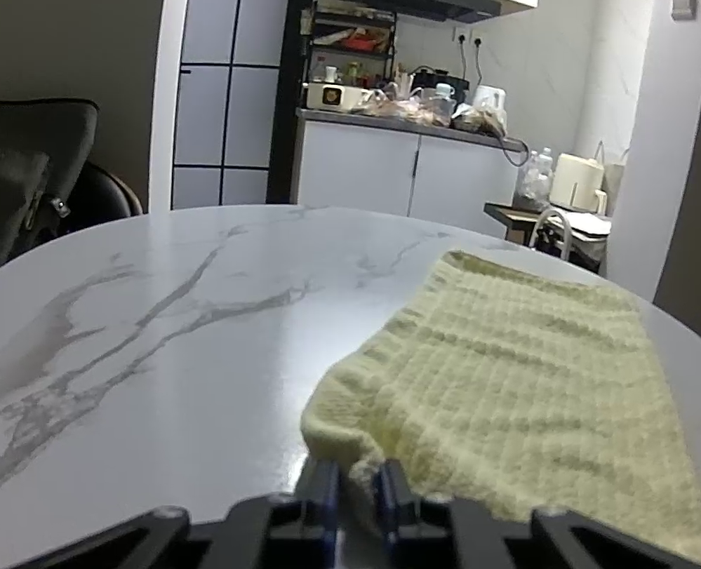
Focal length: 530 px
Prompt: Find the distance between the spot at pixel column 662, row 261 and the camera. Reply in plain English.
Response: The spot at pixel column 662, row 261 lies at roughly 110.1 cm from the camera.

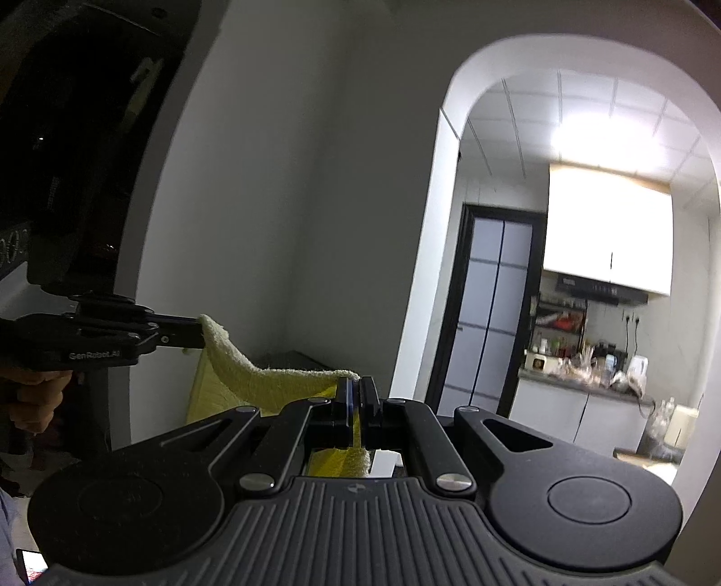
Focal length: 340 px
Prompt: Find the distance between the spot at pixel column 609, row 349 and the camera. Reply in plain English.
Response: The spot at pixel column 609, row 349 lies at roughly 181.9 cm from the camera.

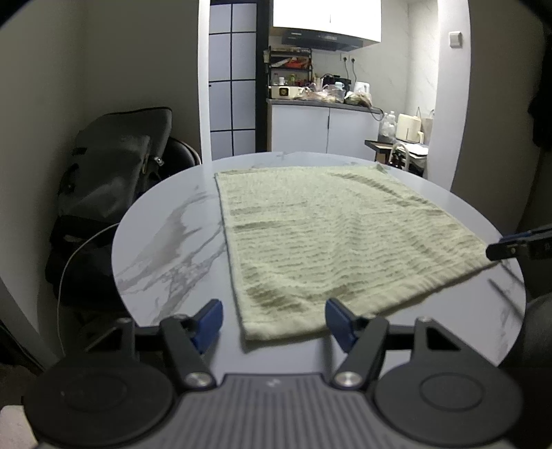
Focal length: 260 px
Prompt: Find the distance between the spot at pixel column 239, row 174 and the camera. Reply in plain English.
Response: The spot at pixel column 239, row 174 lies at roughly 42.6 cm from the camera.

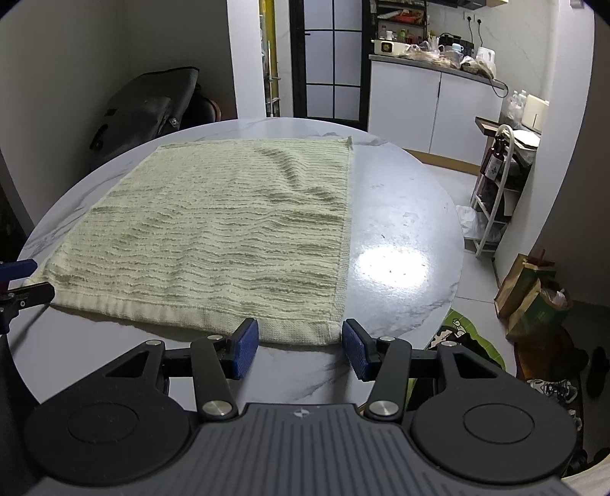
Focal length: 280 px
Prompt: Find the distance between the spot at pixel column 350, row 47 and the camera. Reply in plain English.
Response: The spot at pixel column 350, row 47 lies at roughly 189.0 cm from the camera.

